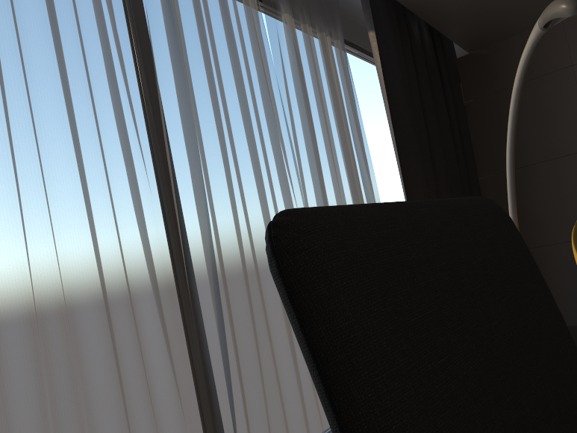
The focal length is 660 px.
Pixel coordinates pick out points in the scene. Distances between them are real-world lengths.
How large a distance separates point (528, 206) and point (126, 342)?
4.03m

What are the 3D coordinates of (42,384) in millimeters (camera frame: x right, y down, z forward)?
(-700, 483, 2010)

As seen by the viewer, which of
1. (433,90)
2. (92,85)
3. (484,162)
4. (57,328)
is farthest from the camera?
(484,162)

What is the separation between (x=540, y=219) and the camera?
5.33m

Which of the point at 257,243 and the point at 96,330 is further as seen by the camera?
the point at 257,243

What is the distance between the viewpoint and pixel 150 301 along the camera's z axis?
96.8 inches

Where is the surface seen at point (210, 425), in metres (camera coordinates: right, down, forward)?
(-0.30, 0.81, 2.62)

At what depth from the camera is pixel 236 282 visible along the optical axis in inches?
116

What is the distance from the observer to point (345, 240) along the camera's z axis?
1.19ft

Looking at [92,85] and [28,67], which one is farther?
[92,85]

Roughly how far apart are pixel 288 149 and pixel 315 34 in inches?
41.0

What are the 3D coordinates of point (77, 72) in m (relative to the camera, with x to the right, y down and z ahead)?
(-0.73, -0.51, 2.44)

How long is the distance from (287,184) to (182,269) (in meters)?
0.95

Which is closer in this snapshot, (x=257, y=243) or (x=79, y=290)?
(x=79, y=290)

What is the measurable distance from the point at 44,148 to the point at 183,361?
92 cm

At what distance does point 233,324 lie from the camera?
9.35 ft

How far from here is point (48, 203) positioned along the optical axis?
2.26 meters

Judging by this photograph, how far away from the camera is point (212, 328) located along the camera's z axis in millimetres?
2735

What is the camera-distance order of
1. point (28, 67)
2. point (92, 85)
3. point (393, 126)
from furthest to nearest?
point (393, 126) → point (92, 85) → point (28, 67)

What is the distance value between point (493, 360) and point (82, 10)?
2.44 m

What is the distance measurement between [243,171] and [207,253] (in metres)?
0.60

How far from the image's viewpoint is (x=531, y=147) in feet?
17.5

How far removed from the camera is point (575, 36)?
16.4 feet
